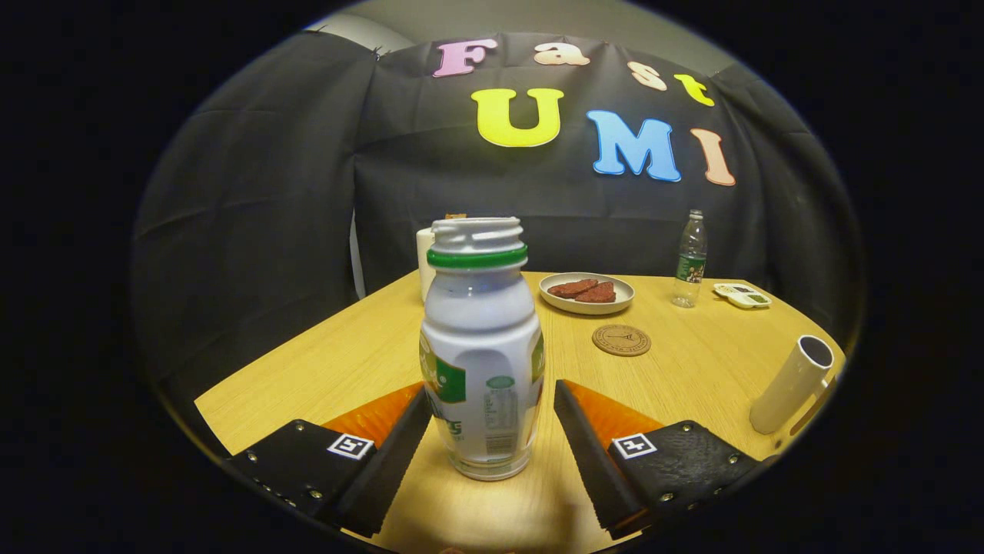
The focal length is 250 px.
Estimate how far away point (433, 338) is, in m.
0.097
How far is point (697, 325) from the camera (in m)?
0.334
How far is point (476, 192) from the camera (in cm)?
71.1
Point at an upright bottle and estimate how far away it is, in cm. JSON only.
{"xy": [480, 362], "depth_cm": 9.3}
